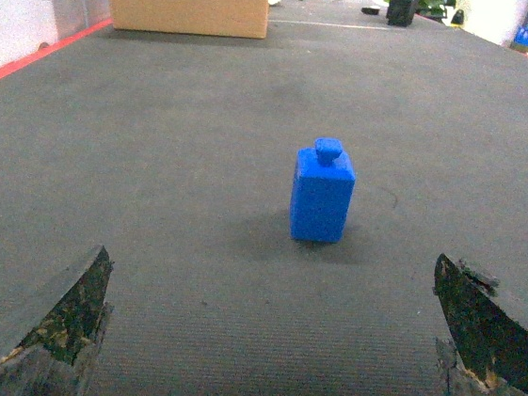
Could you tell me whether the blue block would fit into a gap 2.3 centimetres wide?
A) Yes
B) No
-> B
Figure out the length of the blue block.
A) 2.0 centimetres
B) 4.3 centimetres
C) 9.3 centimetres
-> C
